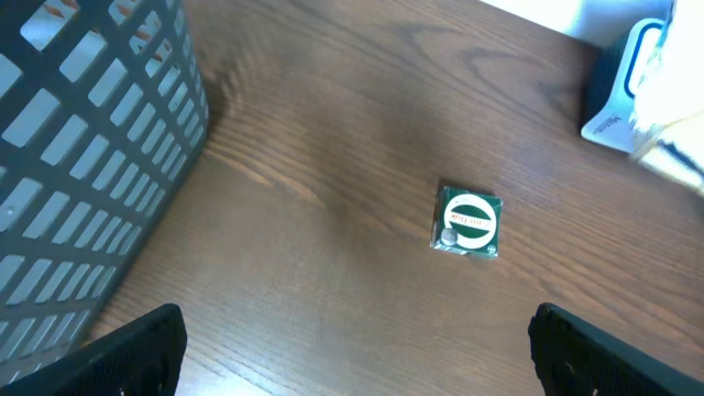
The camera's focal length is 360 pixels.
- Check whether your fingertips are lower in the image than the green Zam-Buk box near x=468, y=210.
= yes
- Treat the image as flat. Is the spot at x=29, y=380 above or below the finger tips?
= below
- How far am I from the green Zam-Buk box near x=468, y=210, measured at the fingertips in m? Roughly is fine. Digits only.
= 0.30
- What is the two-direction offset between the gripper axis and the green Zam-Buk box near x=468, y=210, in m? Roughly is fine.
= right by 0.12, then down by 0.10
